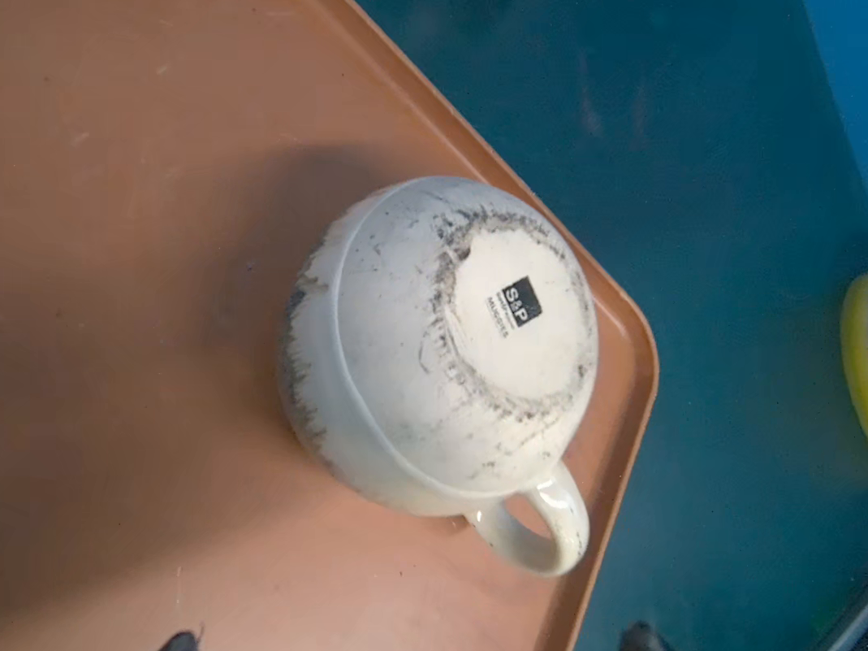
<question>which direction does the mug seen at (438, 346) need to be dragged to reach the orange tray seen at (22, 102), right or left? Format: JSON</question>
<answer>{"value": "left"}</answer>
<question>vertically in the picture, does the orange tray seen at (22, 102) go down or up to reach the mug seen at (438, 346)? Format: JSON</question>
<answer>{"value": "down"}</answer>
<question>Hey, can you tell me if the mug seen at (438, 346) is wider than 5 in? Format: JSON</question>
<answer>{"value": false}</answer>
